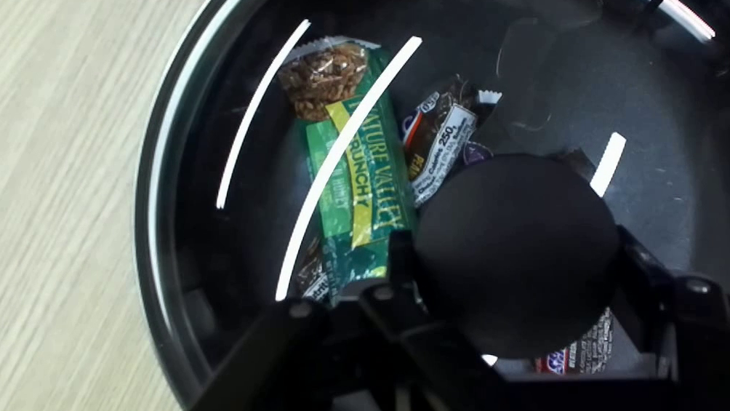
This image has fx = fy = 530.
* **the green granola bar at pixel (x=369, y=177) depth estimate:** 0.223 meters
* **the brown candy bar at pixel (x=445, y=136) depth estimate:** 0.240 meters
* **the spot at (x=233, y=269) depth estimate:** 0.258 meters
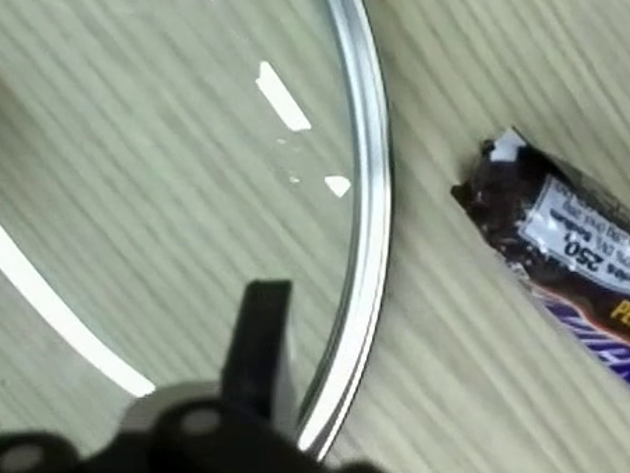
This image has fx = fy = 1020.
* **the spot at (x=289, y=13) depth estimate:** 0.234 meters
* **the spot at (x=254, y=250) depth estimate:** 0.248 meters
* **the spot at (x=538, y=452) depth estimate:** 0.252 meters
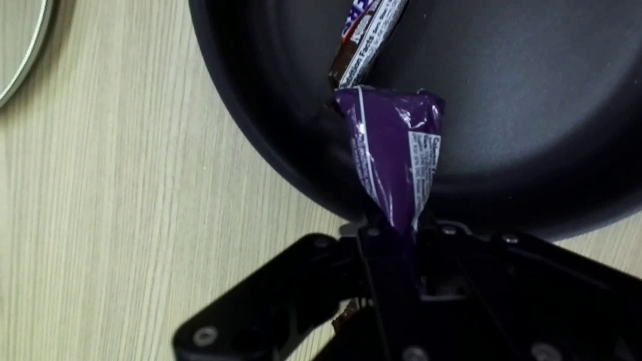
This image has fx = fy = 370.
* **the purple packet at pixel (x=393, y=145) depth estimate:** 0.141 meters
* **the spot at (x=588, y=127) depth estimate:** 0.212 meters
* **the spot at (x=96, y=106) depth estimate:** 0.268 meters
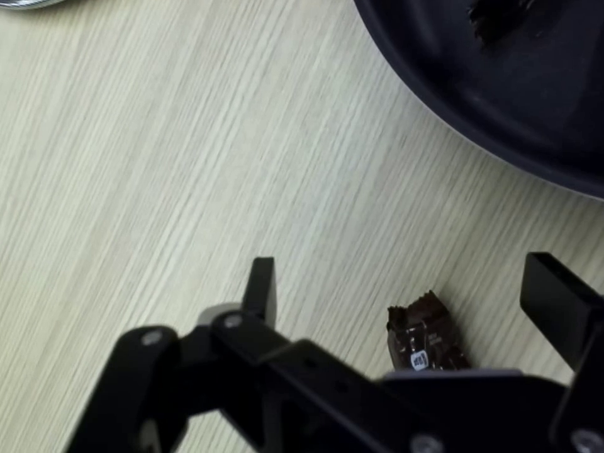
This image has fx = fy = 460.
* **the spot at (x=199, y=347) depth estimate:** 0.114 meters
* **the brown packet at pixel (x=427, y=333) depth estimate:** 0.207 meters
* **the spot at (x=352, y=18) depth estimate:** 0.253 meters
